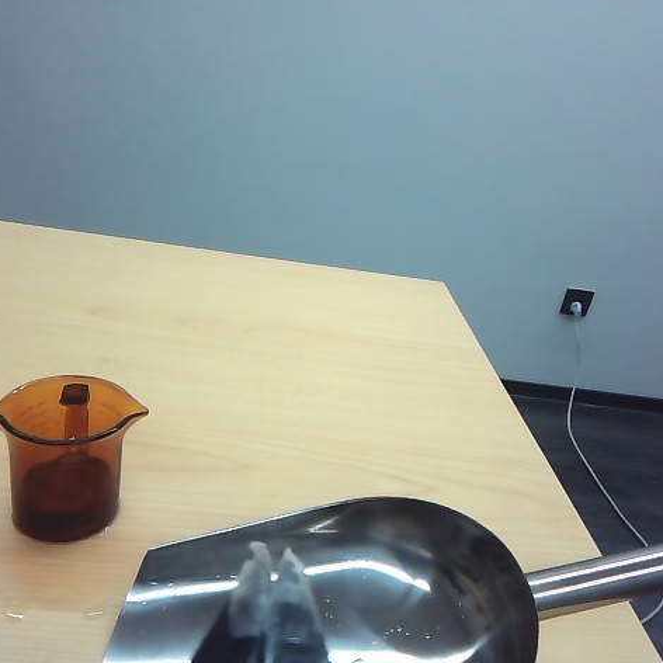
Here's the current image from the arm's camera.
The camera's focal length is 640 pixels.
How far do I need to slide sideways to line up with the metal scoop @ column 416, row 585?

4.2 cm right.

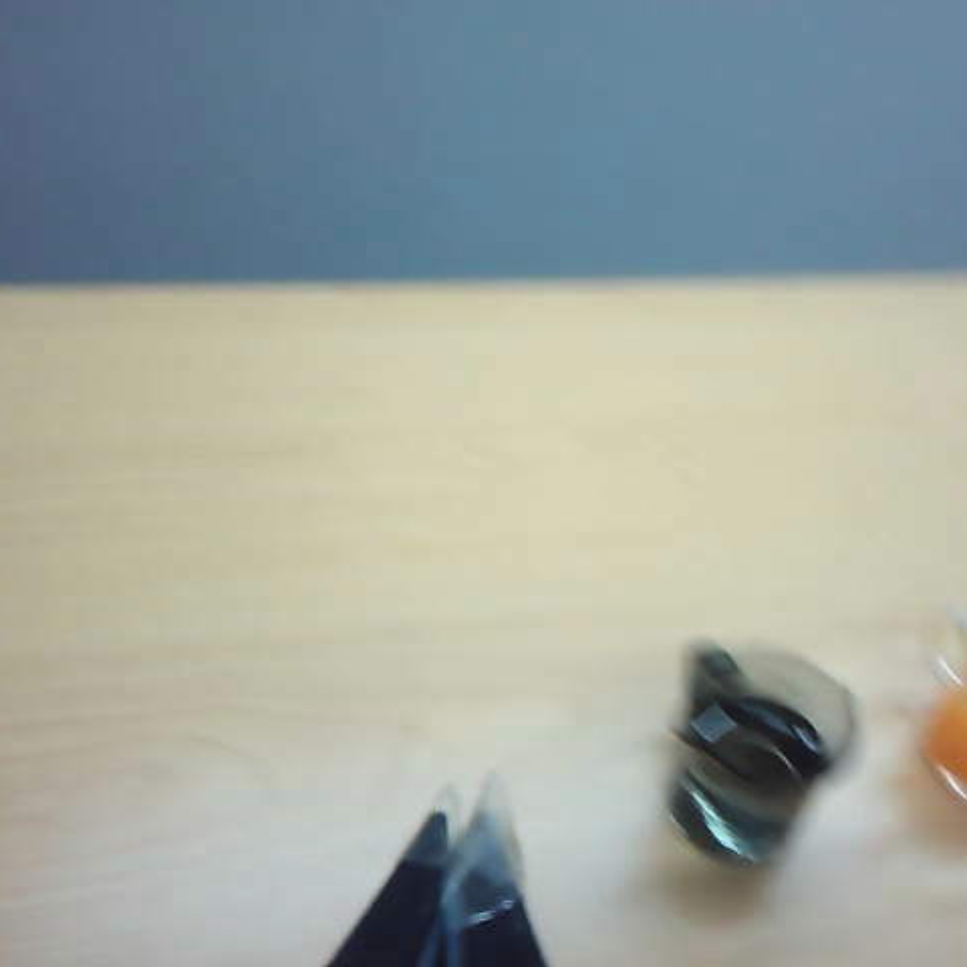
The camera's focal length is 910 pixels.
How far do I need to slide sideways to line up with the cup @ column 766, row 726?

8.4 cm right.

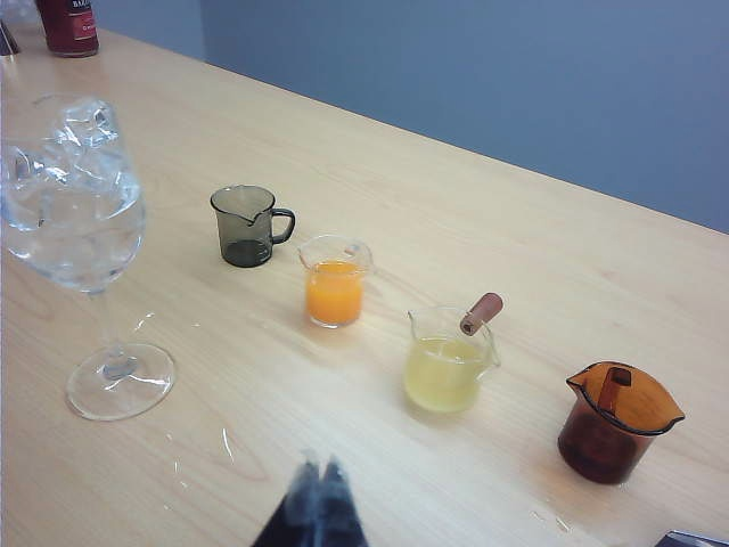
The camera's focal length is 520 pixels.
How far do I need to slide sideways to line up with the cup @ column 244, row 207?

12.4 cm left.

